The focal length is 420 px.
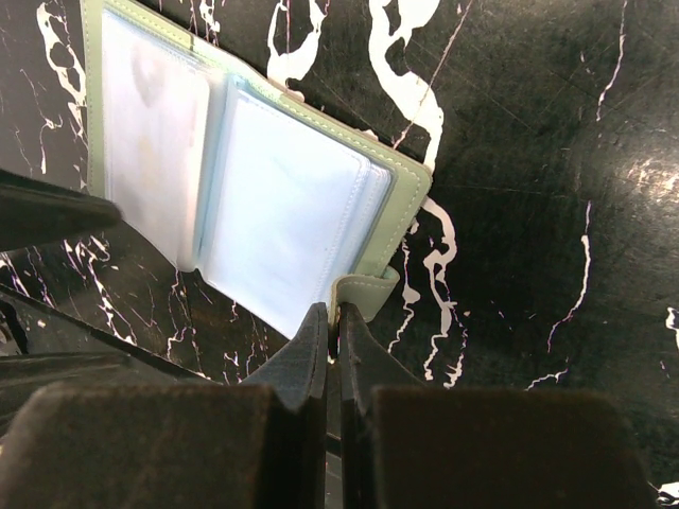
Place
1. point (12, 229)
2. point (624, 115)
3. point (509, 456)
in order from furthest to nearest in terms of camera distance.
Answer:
point (12, 229) > point (624, 115) > point (509, 456)

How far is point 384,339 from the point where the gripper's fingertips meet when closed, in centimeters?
3.6

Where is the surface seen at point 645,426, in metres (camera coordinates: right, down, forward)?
(0.102, 0.056, 0.137)

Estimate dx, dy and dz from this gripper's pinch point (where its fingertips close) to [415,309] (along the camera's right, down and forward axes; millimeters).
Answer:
(31, 0, 12)

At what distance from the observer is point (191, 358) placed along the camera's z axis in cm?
25.8

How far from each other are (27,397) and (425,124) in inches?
6.39

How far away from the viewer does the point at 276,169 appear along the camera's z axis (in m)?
0.150

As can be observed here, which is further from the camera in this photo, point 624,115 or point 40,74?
point 40,74

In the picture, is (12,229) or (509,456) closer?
(509,456)

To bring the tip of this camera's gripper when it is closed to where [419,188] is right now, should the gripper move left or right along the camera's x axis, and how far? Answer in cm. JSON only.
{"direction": "right", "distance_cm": 2.7}

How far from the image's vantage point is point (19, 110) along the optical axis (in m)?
0.230

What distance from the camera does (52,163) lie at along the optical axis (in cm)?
23.6

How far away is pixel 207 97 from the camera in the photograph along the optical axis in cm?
15.0

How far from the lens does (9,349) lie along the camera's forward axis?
0.403m

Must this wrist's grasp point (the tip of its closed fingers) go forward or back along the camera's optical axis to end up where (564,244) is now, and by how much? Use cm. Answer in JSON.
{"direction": "back", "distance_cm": 2.5}

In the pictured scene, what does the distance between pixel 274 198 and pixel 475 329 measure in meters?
0.089

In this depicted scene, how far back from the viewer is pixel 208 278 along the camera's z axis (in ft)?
0.646

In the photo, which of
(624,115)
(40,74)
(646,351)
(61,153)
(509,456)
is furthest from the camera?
(61,153)

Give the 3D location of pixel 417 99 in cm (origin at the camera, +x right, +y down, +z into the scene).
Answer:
(2.4, -4.9, 12.6)

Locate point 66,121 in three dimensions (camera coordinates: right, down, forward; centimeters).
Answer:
(-14.2, -7.1, 21.3)

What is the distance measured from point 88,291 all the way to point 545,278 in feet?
0.932

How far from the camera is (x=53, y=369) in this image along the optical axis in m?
0.137

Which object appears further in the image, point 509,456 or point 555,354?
point 555,354

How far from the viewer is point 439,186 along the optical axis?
0.135 metres

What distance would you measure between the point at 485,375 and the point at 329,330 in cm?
7.5

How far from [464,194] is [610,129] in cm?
4.2

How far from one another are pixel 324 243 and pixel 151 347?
0.184m
